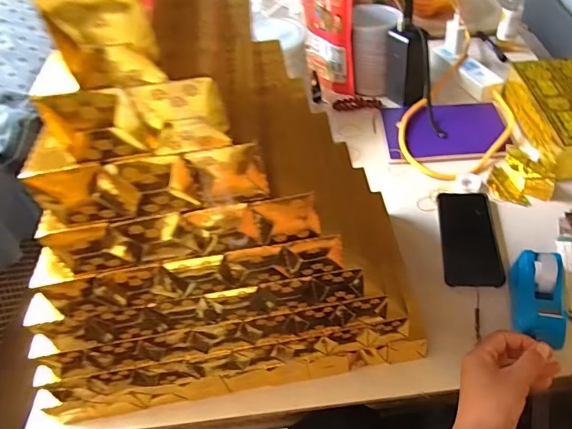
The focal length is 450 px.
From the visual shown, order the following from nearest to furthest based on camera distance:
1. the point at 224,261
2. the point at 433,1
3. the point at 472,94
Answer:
1. the point at 224,261
2. the point at 472,94
3. the point at 433,1

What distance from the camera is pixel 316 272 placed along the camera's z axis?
1.185 ft

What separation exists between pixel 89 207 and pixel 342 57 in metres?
0.647

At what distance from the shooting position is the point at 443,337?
1.608 ft

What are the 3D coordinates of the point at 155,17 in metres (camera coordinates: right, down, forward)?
(-0.099, -0.156, 0.395)

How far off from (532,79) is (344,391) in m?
0.620

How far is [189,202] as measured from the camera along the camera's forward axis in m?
0.305

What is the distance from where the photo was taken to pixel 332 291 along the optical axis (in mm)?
385

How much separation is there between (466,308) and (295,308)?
0.242 m

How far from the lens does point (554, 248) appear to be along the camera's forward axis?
0.544m

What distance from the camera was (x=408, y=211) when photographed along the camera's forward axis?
642 mm

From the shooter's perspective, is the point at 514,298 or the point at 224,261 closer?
the point at 224,261

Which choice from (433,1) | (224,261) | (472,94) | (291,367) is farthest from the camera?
(433,1)

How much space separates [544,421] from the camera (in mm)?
377

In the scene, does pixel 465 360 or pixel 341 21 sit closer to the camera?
pixel 465 360

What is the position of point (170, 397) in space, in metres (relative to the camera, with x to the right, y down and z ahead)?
(-0.118, 0.194, 0.491)

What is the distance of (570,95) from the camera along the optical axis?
68.5 centimetres

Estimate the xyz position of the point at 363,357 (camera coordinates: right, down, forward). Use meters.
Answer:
(0.087, 0.159, 0.482)

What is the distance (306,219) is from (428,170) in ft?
1.423

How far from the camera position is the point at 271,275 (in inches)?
14.16

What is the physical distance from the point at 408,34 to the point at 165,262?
1.981 feet

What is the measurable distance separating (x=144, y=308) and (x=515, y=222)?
0.494 metres

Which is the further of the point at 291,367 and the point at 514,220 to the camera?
the point at 514,220
